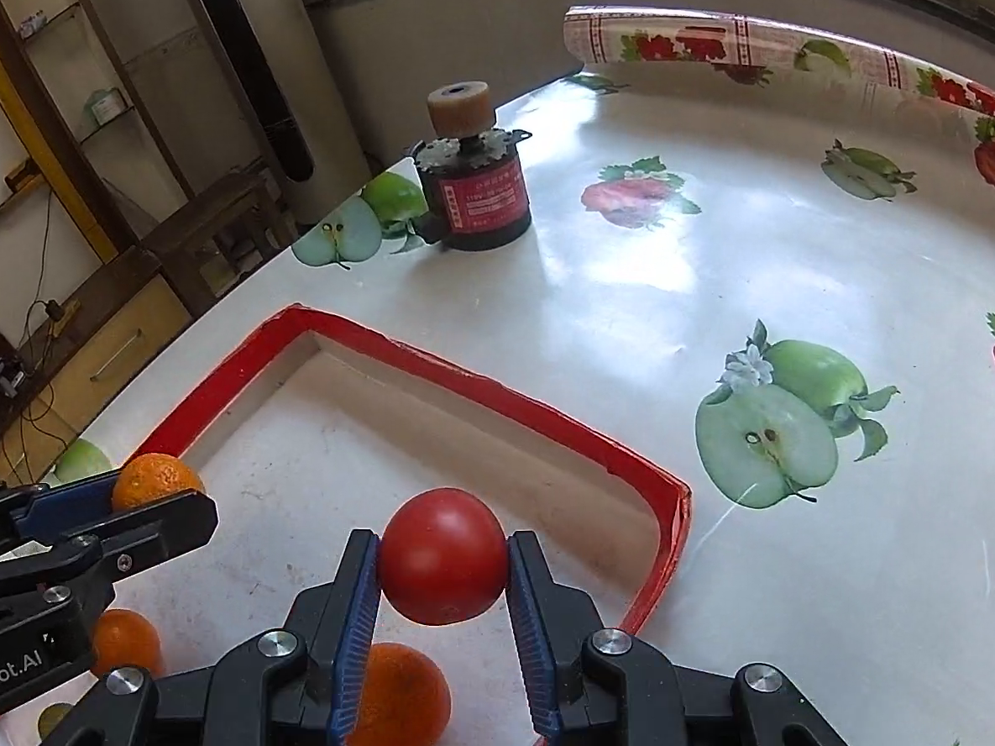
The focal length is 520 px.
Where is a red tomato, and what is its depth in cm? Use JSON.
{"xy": [442, 548], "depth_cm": 10.9}
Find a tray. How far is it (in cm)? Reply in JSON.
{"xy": [321, 400], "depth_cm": 24.0}
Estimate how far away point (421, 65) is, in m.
1.47
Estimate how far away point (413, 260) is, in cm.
29.7
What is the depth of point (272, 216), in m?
1.41
